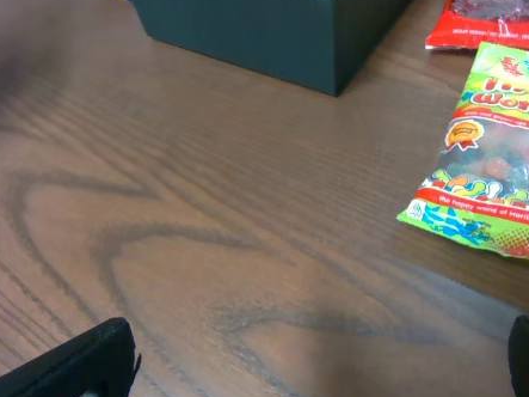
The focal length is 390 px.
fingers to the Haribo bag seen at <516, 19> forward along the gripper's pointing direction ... 26.4 cm
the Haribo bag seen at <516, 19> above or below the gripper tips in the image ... above
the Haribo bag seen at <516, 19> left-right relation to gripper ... right
